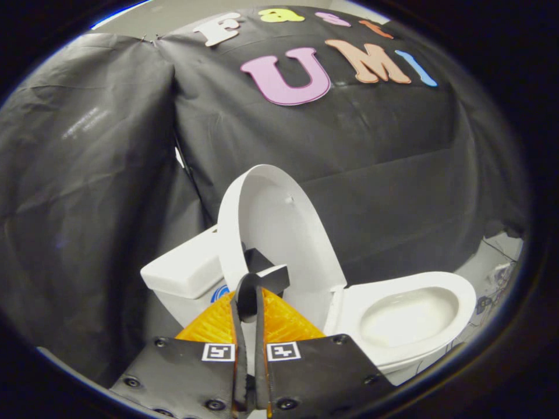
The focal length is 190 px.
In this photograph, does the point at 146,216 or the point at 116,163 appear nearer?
the point at 116,163

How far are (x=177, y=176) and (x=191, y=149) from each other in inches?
5.27

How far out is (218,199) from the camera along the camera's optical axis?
0.657 metres

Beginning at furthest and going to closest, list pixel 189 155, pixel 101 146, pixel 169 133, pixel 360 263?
pixel 360 263 → pixel 189 155 → pixel 169 133 → pixel 101 146

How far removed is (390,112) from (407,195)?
381mm

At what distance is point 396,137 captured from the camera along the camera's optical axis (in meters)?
0.587

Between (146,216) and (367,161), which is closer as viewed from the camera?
(146,216)

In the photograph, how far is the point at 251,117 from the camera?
0.600 meters

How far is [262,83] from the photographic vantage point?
1.833 ft

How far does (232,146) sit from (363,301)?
0.666 m

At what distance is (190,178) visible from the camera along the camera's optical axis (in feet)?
2.016

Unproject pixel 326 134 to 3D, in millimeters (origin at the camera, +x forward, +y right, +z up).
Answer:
(604, 170, 299)

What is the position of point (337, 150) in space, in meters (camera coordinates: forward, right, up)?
(0.617, 0.206, 0.235)

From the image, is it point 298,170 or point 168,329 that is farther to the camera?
point 298,170

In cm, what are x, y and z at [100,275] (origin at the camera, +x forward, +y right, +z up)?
(22.6, -34.7, -14.8)

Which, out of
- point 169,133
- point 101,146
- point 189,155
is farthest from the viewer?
point 189,155

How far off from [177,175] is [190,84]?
0.466m

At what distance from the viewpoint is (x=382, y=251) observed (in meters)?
0.695

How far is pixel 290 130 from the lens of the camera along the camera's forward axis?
23.92 inches

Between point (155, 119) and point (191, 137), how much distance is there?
0.171m

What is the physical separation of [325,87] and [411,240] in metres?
0.771

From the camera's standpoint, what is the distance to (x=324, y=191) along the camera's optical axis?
2.150 ft

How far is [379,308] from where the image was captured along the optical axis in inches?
12.65
